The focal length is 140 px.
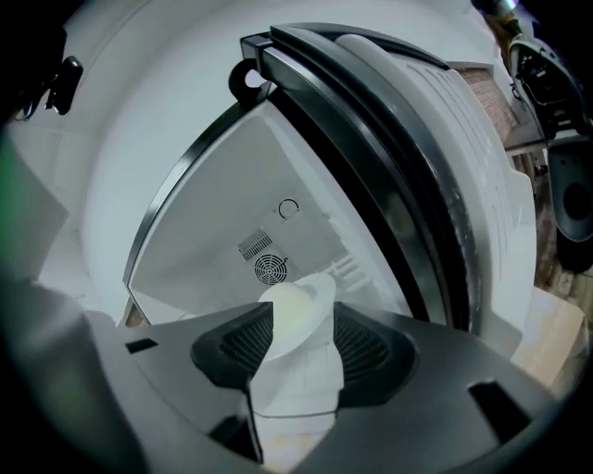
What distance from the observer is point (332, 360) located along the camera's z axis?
0.253m

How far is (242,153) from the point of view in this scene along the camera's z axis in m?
0.122

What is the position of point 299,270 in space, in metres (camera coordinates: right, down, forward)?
(0.004, 0.086, 0.317)

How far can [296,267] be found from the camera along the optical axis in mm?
316

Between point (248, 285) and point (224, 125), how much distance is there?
0.342 metres

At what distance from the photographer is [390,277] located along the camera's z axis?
9.9 centimetres

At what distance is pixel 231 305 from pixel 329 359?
0.288m

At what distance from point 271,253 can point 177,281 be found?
0.760ft

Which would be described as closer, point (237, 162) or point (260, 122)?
point (260, 122)

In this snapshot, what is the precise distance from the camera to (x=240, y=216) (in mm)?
305

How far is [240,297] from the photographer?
0.349m

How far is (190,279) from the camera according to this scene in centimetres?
28.4

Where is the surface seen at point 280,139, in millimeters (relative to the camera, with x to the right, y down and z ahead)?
(-15, -80, 105)

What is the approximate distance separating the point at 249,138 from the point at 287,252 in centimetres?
24.3

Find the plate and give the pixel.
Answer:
(297, 310)

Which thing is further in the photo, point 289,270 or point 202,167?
point 289,270

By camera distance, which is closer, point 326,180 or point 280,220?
point 326,180

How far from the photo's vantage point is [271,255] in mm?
318
